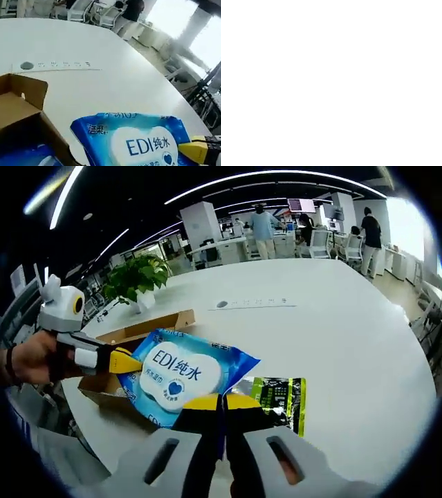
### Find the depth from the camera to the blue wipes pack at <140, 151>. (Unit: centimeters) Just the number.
12.2

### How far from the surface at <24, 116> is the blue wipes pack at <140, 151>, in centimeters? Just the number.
14.5

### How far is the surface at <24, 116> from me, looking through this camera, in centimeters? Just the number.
14.9

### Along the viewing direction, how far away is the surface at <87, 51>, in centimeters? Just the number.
56.7

